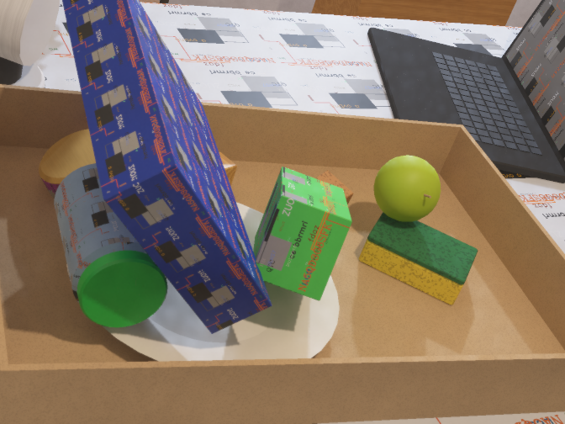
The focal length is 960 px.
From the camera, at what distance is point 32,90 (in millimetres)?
997

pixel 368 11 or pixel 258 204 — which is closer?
pixel 258 204

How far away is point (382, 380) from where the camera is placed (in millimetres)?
827

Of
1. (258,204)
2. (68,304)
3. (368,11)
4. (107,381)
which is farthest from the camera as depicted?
(368,11)

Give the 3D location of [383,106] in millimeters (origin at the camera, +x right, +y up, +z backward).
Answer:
(143, 149, -1370)

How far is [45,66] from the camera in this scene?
1.194 meters

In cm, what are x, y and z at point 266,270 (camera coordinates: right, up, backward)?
(-1.5, -5.2, -85.9)

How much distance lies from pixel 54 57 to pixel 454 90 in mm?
595

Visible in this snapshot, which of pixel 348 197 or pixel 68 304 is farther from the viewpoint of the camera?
pixel 348 197

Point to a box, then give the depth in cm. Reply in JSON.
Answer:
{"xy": [162, 161], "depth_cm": 69.5}

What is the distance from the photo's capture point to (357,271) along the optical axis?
1.030 meters

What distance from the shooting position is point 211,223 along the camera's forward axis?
29.12 inches

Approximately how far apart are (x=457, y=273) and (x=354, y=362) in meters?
0.255

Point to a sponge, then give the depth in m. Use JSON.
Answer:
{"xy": [419, 257], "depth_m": 1.020}

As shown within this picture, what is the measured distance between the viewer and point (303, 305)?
0.940 meters

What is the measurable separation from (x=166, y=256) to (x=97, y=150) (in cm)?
9.8

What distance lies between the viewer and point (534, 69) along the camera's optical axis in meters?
1.504

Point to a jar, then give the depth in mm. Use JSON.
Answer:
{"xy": [104, 256], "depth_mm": 781}

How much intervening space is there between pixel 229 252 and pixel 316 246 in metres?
0.112

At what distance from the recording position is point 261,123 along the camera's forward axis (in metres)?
1.114
